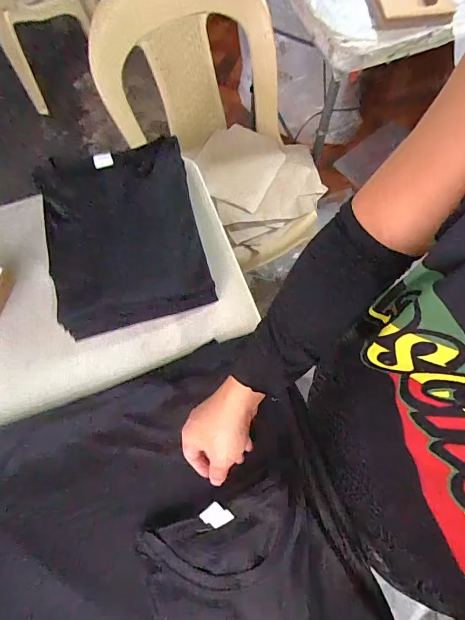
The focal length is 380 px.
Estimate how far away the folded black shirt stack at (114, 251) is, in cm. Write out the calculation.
Endpoints: (95, 155), (137, 324)
Actual size ≈ 26.5 cm
Size in the image = √((137 - 95)² + (324 - 155)²) = 174 px
Depth = focal length × actual size / size in the image = 380 × 26.5 / 174 = 57.9 cm
